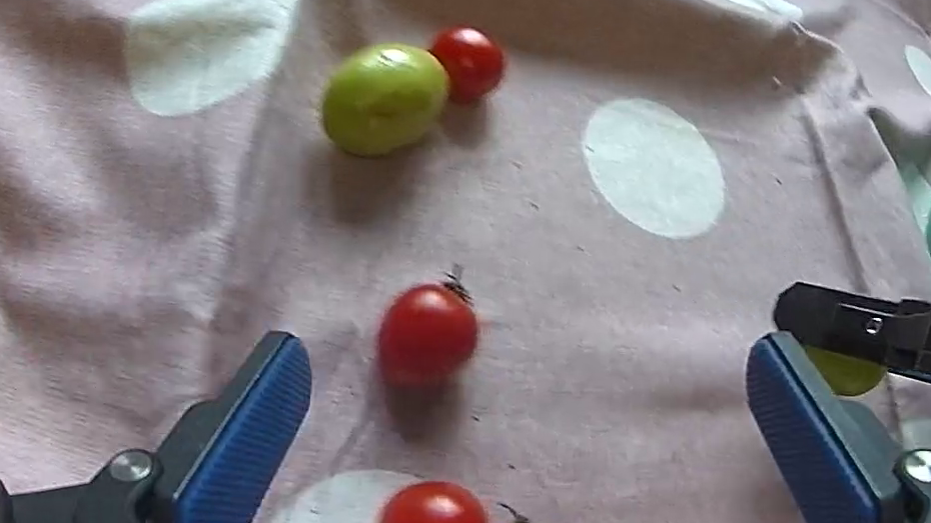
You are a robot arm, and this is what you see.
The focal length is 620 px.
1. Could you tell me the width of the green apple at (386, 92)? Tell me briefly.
The green apple at (386, 92): about 4.0 cm.
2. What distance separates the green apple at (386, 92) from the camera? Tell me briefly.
Around 19.0 cm.
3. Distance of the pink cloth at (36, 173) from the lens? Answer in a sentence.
It's about 14.6 cm away.
